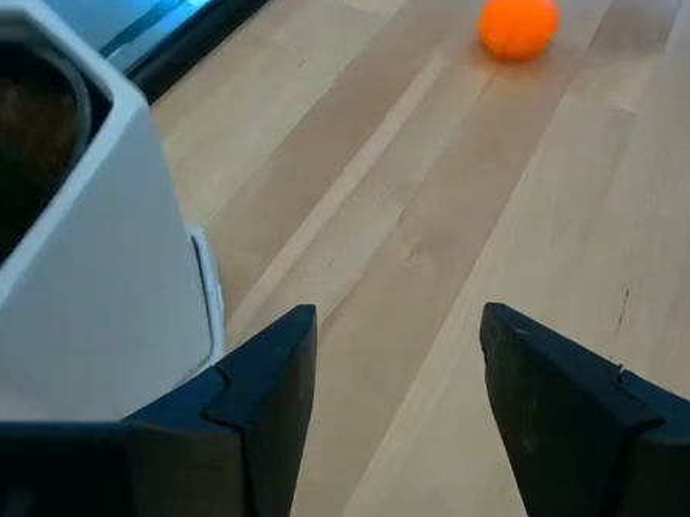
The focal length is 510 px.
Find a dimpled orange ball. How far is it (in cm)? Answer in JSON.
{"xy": [518, 28], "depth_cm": 33.5}
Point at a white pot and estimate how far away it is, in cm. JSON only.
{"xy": [83, 333], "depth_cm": 13.8}
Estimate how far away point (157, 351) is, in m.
0.186
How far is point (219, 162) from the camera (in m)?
0.310
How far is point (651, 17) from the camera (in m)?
0.372
